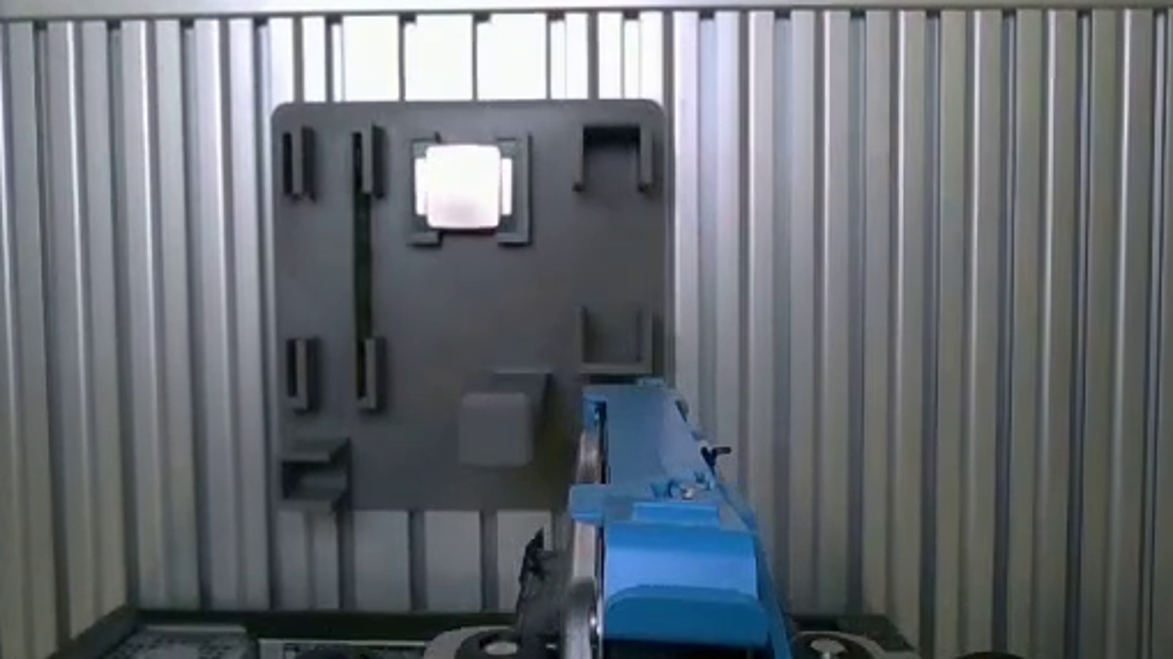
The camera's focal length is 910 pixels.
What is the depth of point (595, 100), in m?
0.472
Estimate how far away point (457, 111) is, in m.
0.472
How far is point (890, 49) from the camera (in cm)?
47.9
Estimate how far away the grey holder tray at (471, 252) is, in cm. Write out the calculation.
Real size: about 21.4 cm
Edge pixels: (470, 105), (474, 508)
Apparent size = sqrt((474 - 470)^2 + (508 - 105)^2) = 403 px
Distance = focal length * real size / apparent size = 910 * 21.4 / 403 = 48.3 cm
